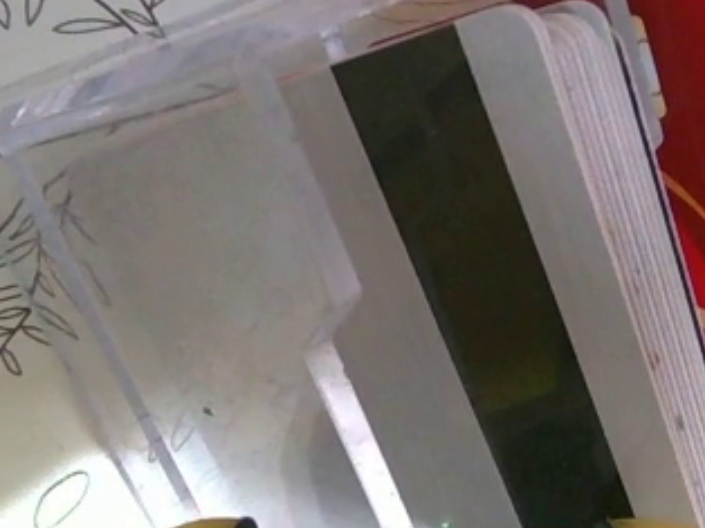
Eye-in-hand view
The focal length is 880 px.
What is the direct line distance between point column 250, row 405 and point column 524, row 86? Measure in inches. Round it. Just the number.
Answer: 2
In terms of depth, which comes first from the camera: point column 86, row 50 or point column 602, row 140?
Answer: point column 602, row 140
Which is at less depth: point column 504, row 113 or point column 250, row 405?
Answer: point column 504, row 113
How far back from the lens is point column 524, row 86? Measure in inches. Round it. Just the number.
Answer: 3
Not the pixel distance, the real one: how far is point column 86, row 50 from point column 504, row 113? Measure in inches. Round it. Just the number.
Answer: 2
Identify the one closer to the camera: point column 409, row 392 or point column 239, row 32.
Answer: point column 409, row 392
